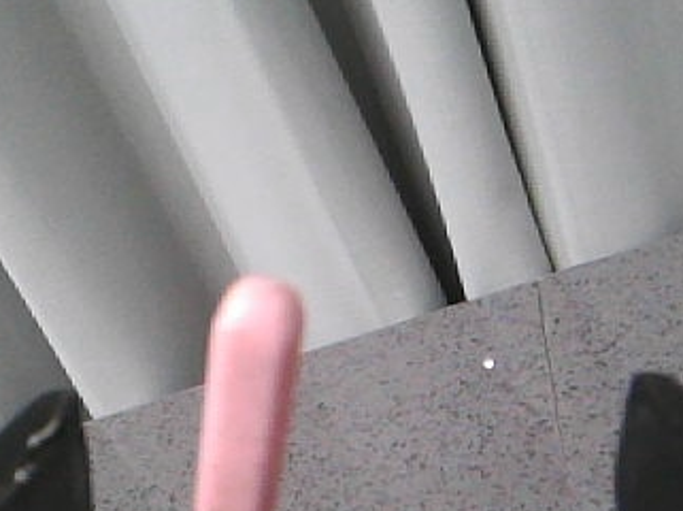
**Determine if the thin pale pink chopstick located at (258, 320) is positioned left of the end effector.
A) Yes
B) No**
A) Yes

